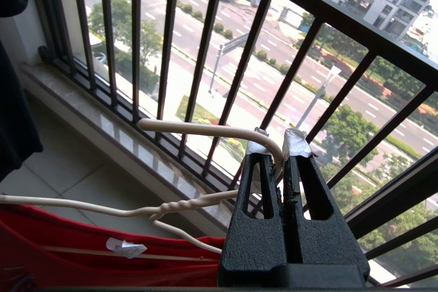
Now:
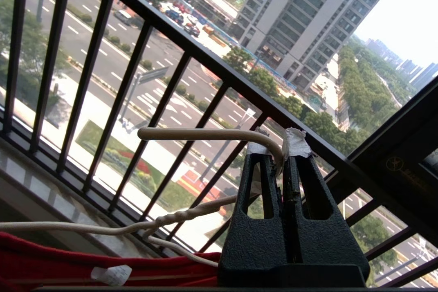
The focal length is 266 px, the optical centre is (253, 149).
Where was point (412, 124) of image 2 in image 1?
out of view
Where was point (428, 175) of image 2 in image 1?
out of view
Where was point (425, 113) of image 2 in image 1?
out of view
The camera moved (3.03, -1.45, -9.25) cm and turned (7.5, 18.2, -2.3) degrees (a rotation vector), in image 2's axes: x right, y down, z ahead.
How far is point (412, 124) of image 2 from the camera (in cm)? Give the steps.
Match in image 1: out of view, so can't triangulate
Depth by eye ~ 51.9 cm
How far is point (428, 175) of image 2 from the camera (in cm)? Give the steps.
Match in image 1: out of view, so can't triangulate
Depth by eye ~ 55.0 cm
